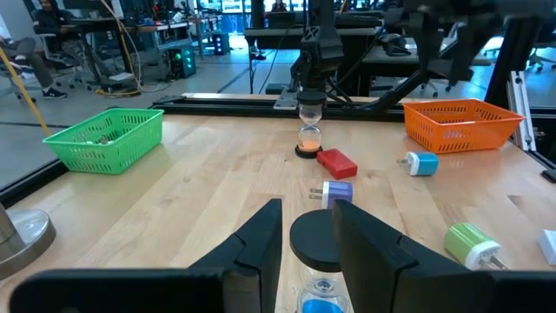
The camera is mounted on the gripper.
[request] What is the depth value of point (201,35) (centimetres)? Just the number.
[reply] 463.4
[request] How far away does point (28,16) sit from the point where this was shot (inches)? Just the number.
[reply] 133.8
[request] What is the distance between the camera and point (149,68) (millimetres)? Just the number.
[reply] 3818
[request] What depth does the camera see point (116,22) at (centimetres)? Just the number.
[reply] 343.9
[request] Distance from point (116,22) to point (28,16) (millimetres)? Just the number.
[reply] 1050
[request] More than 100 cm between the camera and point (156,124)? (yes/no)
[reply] no
